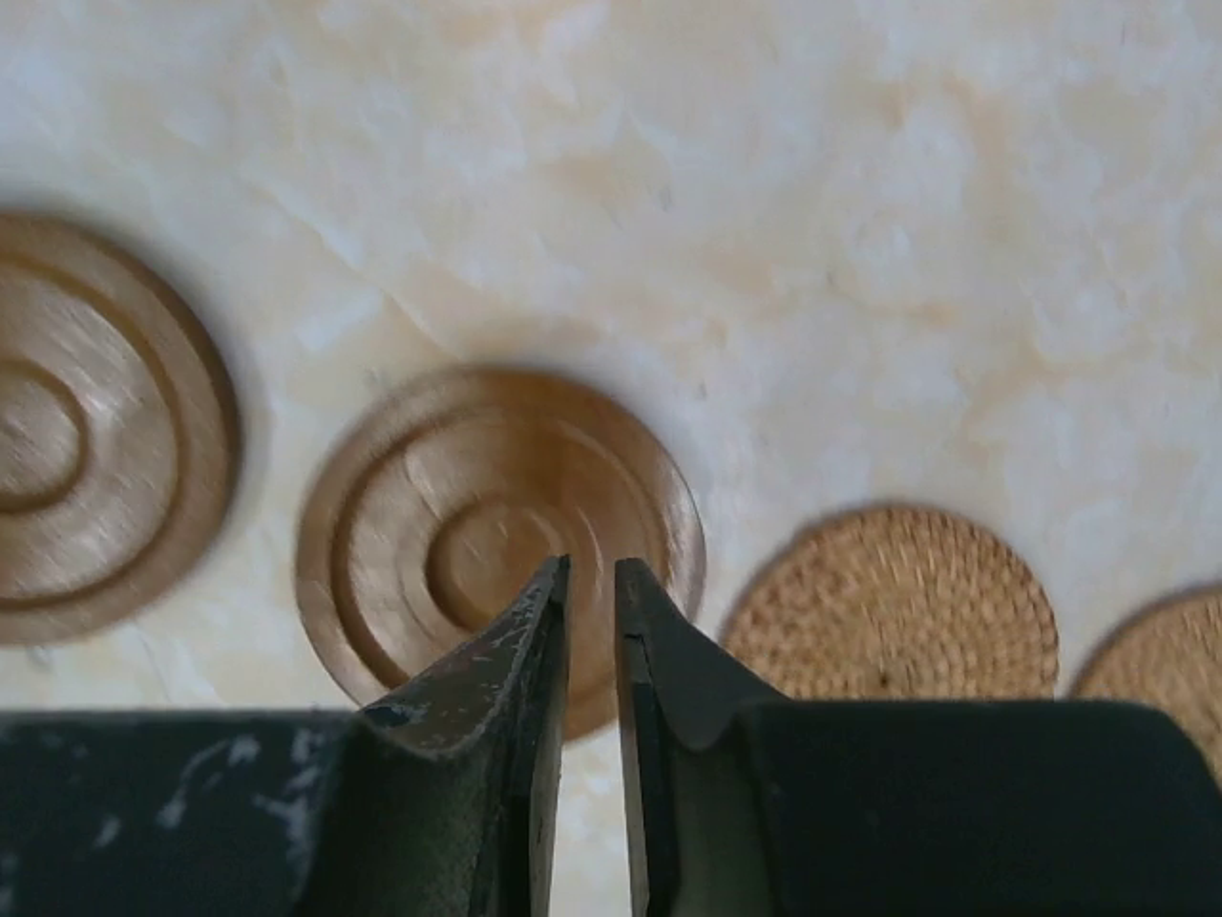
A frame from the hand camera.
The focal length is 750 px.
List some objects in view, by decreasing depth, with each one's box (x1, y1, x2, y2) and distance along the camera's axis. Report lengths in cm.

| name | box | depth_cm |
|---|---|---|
| woven wicker coaster | [1073, 588, 1222, 779] | 23.1 |
| woven wicker coaster | [724, 506, 1058, 699] | 21.9 |

